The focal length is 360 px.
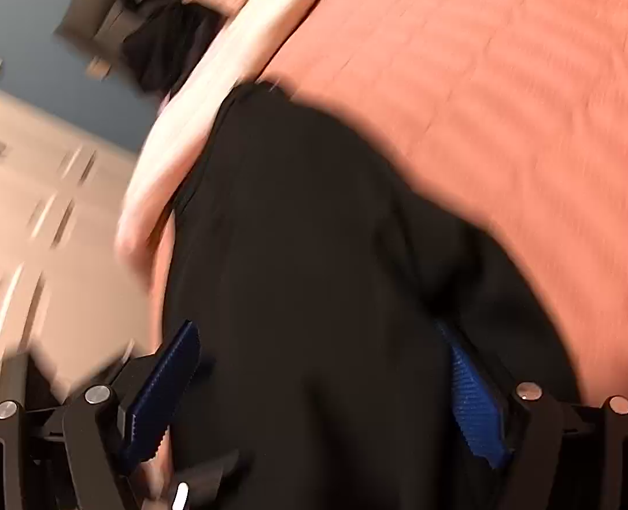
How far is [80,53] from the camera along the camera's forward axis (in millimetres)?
1021

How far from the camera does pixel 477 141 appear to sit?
13.7 centimetres

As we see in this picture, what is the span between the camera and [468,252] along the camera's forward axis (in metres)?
0.13

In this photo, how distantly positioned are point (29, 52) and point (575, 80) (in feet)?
5.63

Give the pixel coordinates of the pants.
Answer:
(312, 282)

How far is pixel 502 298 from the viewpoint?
4.38 inches

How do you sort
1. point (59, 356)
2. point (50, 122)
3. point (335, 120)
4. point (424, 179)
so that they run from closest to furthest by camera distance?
point (424, 179) < point (335, 120) < point (59, 356) < point (50, 122)

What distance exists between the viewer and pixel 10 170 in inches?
35.35

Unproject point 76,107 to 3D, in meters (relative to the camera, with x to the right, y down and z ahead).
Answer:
(-1.030, -0.617, 1.183)

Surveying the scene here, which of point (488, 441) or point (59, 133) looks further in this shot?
point (59, 133)

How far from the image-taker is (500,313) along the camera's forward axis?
0.363ft

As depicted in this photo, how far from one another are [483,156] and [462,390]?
95mm

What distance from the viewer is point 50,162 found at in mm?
1072

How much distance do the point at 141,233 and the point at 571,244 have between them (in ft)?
2.09

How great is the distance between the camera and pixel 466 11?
156mm

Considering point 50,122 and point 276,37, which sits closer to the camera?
point 276,37

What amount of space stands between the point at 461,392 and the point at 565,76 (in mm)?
128

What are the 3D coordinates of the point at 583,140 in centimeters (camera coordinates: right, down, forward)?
(9.8, -3.9, 9.6)
